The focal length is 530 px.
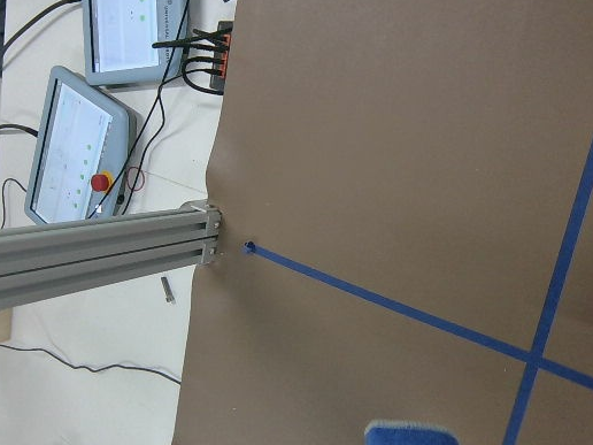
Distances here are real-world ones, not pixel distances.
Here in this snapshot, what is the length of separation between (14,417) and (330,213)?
1017 mm

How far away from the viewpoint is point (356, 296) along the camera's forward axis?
0.55m

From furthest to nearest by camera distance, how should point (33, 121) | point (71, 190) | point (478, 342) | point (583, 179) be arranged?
1. point (33, 121)
2. point (71, 190)
3. point (478, 342)
4. point (583, 179)

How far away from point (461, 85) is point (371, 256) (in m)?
0.19

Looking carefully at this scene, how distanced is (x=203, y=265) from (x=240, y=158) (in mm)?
145

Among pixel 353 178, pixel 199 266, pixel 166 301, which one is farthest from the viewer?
pixel 166 301

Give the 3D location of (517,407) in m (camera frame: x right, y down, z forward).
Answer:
(0.196, 0.164, 0.468)

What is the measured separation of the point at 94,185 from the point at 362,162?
516 millimetres

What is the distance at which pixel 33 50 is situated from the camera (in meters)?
1.02

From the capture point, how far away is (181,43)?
0.66 metres

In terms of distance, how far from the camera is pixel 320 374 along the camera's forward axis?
588mm

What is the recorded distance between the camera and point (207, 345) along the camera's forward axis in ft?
2.24

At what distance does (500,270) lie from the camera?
1.521 ft

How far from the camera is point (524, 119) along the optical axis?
0.44 m

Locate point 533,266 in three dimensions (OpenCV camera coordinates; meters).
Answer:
(0.203, 0.037, 0.447)

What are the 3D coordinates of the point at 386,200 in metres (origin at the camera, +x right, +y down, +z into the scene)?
(0.089, -0.022, 0.520)

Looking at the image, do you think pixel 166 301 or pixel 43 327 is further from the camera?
pixel 43 327

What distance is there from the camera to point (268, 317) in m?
0.62

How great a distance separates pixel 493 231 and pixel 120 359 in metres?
0.74

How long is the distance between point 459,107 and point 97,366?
83.1cm

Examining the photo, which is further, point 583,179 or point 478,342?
point 478,342

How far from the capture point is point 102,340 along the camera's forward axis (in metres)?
0.99

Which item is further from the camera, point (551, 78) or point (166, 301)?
point (166, 301)
